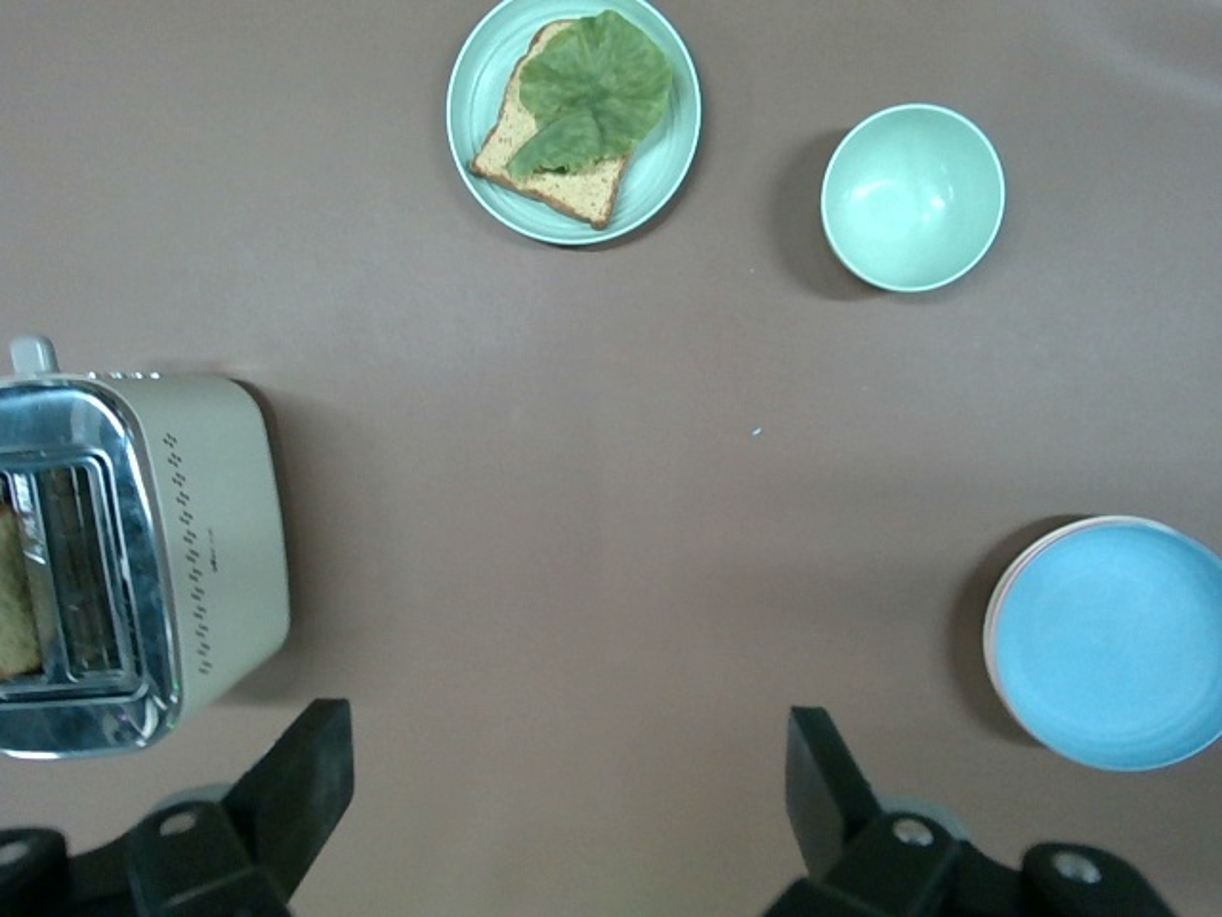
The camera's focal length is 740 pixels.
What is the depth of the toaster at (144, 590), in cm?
50.4
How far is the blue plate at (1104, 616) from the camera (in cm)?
61.5
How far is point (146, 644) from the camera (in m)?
0.478
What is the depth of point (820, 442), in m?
0.618
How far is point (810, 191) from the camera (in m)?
0.595
